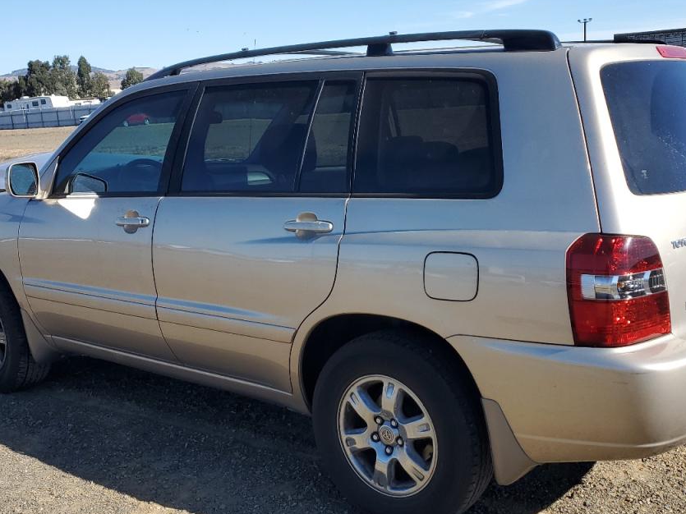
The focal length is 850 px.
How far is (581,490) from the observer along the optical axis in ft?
12.1

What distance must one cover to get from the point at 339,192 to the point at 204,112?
3.49 ft

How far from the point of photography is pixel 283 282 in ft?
12.0

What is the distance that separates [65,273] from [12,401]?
105cm

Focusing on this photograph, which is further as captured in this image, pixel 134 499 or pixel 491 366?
pixel 134 499

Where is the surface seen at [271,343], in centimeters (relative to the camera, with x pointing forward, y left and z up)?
(378, 32, -39)

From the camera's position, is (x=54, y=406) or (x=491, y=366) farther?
(x=54, y=406)

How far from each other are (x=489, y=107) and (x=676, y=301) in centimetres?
99

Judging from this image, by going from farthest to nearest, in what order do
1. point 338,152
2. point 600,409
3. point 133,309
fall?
point 133,309, point 338,152, point 600,409

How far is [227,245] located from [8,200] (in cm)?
199

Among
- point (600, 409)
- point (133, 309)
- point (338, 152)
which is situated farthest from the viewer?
point (133, 309)

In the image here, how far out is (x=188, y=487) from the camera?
155 inches

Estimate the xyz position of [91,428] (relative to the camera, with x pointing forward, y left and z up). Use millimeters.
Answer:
(4720, 1394, -951)

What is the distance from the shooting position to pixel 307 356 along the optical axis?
12.4ft

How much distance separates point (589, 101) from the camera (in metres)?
3.02

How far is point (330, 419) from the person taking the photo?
3572mm

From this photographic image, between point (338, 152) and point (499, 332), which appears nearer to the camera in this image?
point (499, 332)

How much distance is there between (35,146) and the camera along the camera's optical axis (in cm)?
3837

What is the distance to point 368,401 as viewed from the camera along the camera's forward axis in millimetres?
3456

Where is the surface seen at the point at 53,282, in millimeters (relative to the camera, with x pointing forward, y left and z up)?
(4832, 1626, -143)

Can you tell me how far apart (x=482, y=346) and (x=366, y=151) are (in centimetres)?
101

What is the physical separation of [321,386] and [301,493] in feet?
1.93

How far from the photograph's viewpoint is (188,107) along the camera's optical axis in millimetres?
4342
